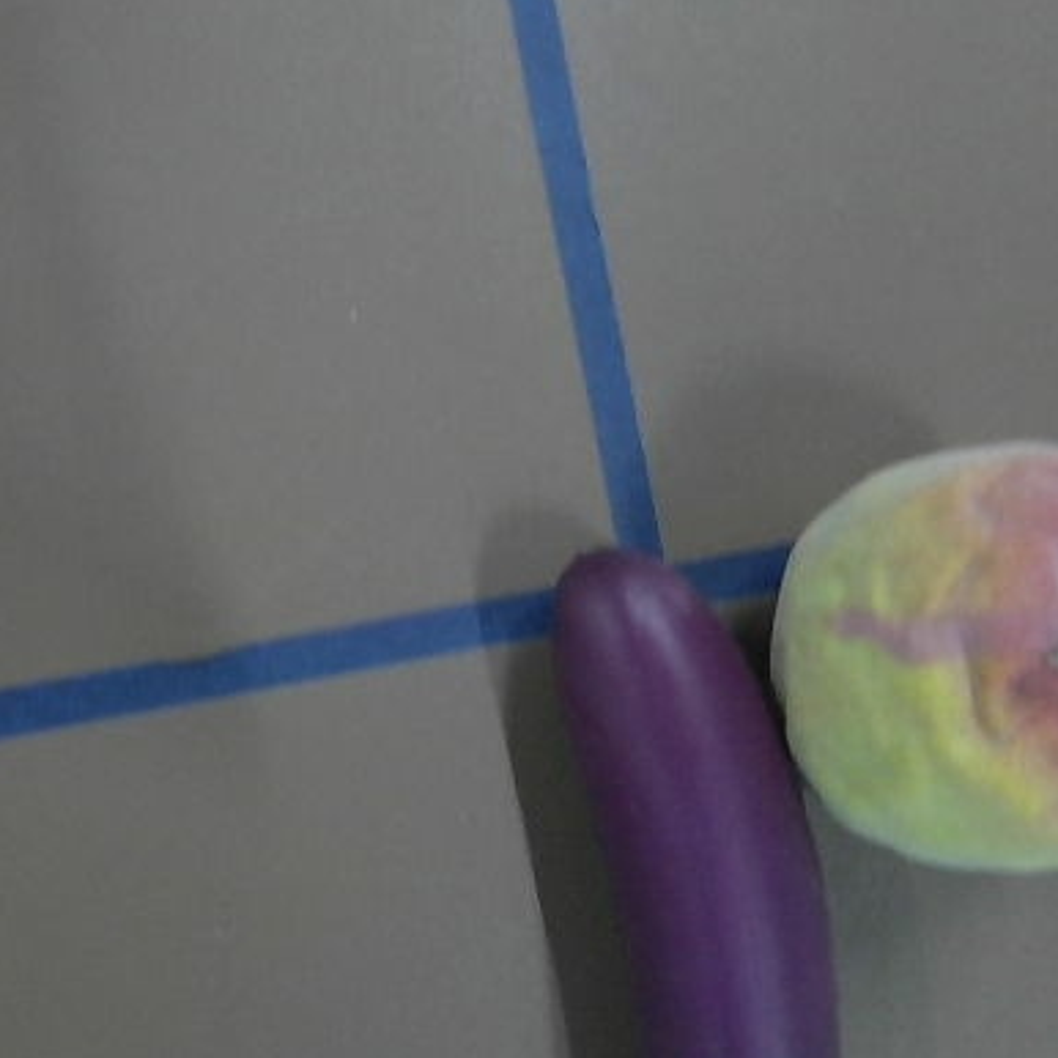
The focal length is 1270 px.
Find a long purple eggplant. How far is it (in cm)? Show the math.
Location: (689, 771)
Edge pixels: (617, 903), (817, 869)
Size in pixels = √((817 − 617)² + (903 − 869)²) = 203 px
Physical size ≈ 3.9 cm
Distance from the camera = focal length × physical size ÷ size in pixels = 1270 × 3.9 ÷ 203 = 24.4 cm
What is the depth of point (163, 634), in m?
0.257
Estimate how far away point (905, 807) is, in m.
0.225
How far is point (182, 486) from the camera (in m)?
0.258
